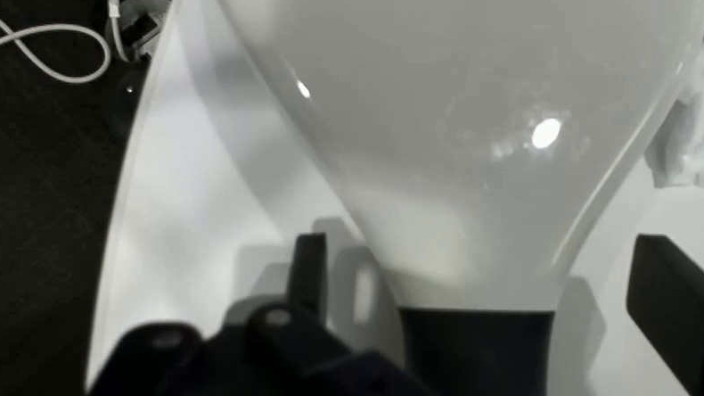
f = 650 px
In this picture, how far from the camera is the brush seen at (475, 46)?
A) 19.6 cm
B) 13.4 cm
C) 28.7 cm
B
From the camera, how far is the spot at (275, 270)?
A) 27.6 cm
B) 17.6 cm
B
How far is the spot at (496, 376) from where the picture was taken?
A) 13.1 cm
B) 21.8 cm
A
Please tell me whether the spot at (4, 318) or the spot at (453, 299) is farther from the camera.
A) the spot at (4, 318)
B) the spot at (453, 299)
A
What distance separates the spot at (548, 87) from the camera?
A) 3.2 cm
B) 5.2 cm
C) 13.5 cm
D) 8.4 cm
C
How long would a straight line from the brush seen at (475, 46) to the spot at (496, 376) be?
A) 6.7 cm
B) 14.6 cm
A
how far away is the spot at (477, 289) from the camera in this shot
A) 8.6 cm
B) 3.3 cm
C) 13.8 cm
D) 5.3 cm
C
